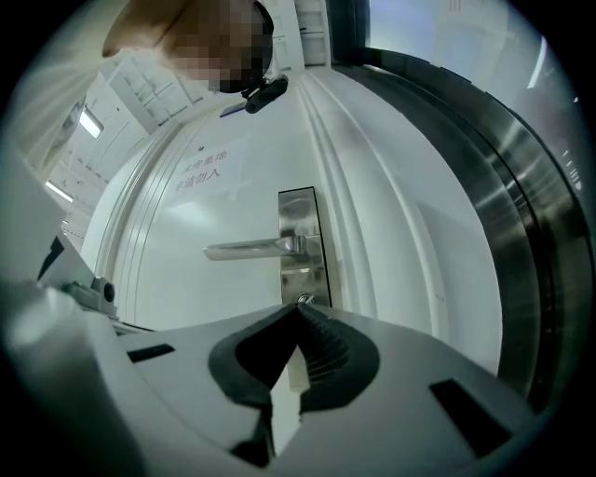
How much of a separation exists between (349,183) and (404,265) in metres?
0.14

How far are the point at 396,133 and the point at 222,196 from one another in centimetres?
44.1

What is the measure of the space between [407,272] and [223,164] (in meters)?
0.46

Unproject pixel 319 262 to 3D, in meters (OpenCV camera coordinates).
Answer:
(0.030, 0.036, 0.195)

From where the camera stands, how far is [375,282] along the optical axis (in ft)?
0.49

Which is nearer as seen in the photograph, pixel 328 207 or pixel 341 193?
pixel 341 193

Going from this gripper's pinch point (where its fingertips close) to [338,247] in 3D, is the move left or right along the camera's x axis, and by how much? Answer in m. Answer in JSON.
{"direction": "right", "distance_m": 0.066}

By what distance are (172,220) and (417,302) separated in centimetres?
51.2

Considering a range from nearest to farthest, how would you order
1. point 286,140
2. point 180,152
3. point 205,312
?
point 205,312
point 286,140
point 180,152

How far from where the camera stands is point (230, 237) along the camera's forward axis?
24.8 centimetres

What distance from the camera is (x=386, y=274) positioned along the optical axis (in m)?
0.15

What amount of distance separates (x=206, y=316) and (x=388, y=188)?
0.36m

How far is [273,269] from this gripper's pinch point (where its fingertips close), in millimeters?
111

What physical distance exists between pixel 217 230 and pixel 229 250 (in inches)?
4.93

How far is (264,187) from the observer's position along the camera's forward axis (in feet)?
0.92

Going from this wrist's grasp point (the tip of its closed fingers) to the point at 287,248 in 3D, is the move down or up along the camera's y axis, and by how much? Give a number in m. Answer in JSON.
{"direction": "up", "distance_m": 0.040}

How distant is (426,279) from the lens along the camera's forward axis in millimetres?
125

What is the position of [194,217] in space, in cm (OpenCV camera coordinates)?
(-24.4, -4.6, 28.5)

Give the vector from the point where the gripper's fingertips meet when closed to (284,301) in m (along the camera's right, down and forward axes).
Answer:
(-0.012, 0.037, 0.079)

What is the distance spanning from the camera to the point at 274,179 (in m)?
0.28

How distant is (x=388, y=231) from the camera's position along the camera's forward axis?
0.16m

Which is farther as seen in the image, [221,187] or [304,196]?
[221,187]

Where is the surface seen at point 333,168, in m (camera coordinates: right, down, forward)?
(0.062, -0.121, 0.228)

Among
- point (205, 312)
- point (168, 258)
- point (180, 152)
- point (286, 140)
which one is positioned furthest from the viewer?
point (180, 152)

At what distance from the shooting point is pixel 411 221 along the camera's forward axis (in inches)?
5.98

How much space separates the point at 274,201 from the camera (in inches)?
10.27

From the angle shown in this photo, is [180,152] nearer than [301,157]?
No
